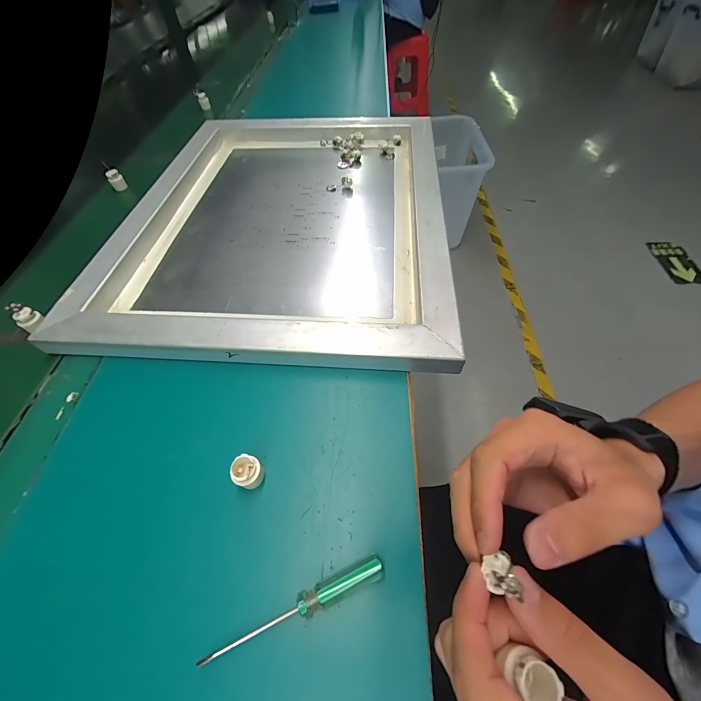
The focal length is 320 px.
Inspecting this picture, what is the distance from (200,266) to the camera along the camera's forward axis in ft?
1.304

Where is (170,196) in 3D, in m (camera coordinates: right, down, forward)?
(-0.266, -0.227, 0.469)

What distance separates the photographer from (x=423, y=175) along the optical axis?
446 millimetres

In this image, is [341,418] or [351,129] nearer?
[341,418]

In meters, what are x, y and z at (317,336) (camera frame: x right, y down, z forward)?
(-0.030, -0.013, 0.296)

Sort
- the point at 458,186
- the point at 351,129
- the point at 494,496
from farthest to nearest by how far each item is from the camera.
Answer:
the point at 458,186 → the point at 351,129 → the point at 494,496

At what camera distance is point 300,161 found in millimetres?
565

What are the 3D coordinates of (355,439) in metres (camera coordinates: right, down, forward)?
(0.004, 0.074, 0.265)

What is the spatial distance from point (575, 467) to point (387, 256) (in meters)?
0.293

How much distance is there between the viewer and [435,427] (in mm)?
1128

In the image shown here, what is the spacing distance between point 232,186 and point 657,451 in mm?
593

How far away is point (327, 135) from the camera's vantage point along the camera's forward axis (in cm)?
57.7

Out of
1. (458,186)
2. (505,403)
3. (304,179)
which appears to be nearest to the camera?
(304,179)

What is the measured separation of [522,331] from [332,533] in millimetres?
1210

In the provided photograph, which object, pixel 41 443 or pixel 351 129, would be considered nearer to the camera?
pixel 41 443

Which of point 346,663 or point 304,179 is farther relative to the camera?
point 304,179

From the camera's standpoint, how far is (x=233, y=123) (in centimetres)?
59.3

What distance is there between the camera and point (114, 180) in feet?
1.724

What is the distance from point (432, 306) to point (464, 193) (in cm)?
121.8

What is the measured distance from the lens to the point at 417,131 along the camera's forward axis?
0.560m

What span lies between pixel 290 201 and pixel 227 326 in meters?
0.256

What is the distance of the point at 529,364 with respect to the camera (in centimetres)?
114.7

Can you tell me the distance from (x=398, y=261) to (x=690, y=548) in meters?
0.370
